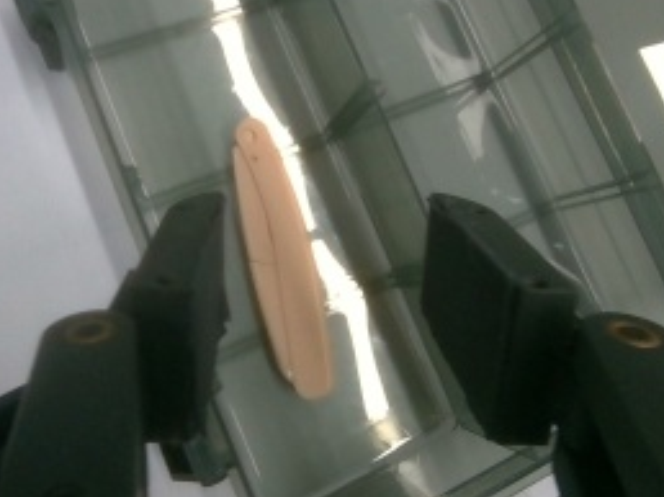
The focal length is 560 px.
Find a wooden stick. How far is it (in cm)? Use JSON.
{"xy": [281, 253], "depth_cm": 15.7}
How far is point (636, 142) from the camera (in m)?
0.152
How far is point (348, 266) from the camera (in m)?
0.169
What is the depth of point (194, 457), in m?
0.129
